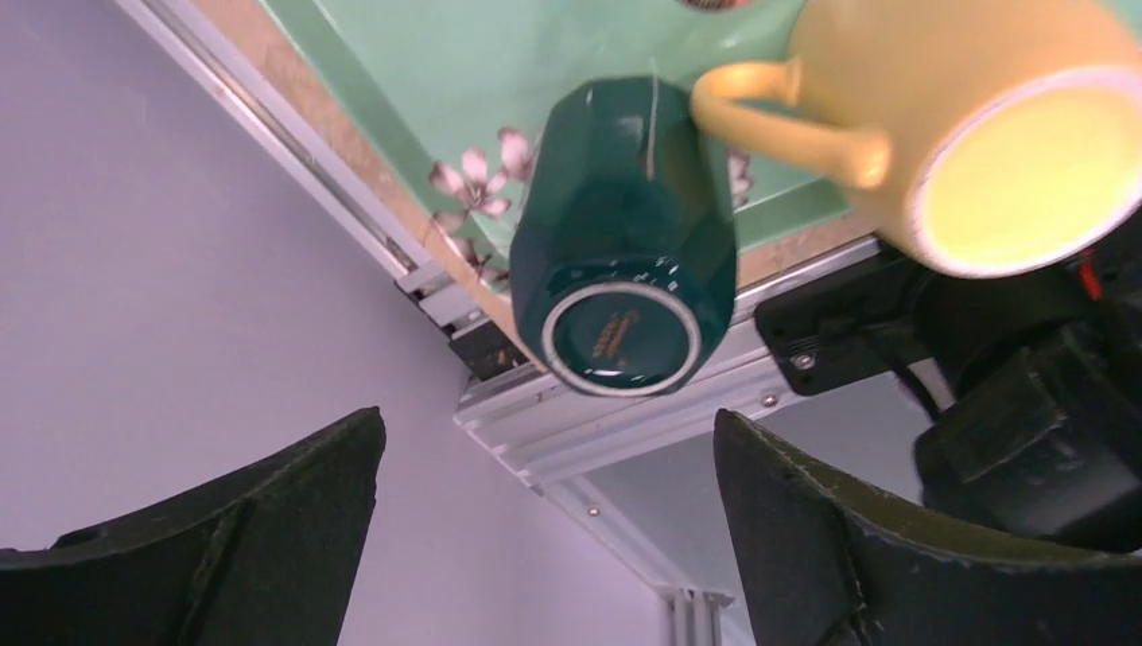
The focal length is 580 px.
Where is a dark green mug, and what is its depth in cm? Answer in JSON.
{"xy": [624, 242], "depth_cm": 16.0}
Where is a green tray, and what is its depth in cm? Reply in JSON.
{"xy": [446, 73], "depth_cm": 23.7}
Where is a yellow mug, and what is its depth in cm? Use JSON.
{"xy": [968, 97], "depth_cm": 13.2}
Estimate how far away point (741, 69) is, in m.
0.209
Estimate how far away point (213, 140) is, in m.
0.281
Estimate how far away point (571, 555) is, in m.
0.429
